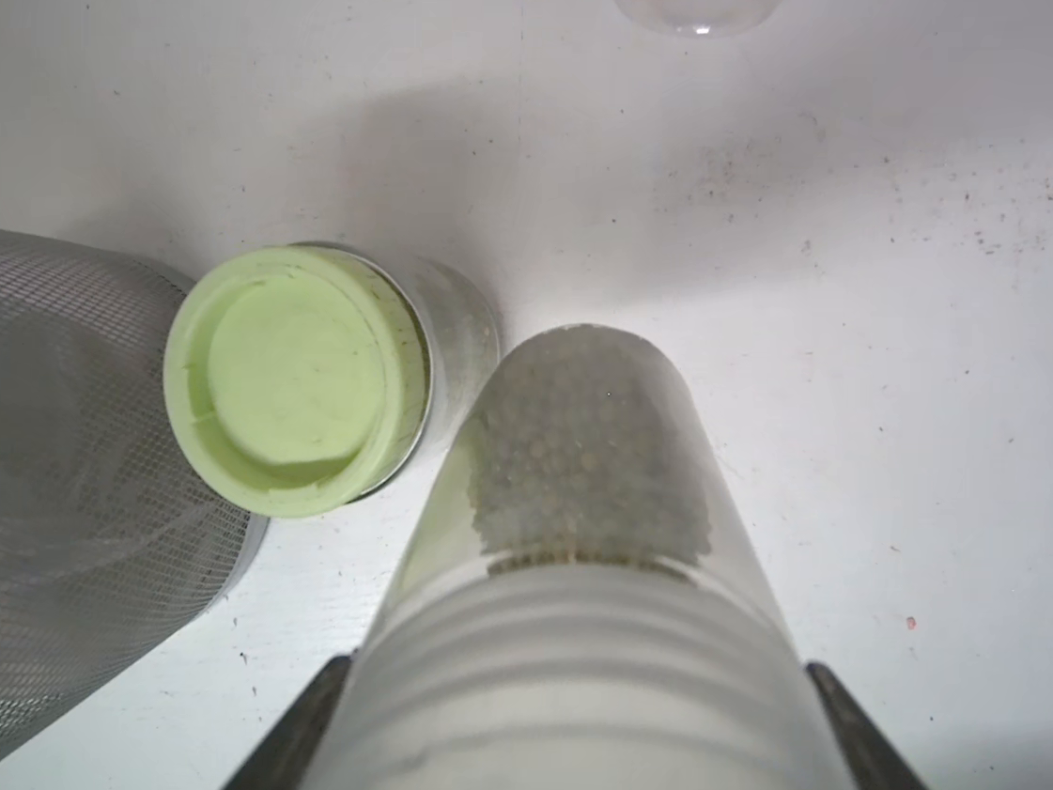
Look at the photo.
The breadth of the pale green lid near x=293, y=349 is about 83mm.
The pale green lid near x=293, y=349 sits 201mm from the camera.
